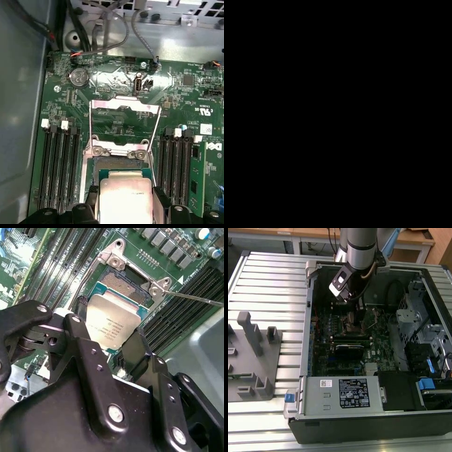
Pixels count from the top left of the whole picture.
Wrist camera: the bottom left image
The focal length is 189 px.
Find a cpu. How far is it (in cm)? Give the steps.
Position in the image: (113, 324)
Edge pixels: (86, 306), (132, 332)
Span in pixels = √((132 − 86)² + (332 − 306)²) = 53 px
Physical span ≈ 4.3 cm
Distance from the camera = focal length × physical span / span in pixels = 189 × 4.3 / 53 = 15.3 cm
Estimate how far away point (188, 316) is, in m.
0.190
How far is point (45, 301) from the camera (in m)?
0.188
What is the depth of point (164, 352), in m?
0.220
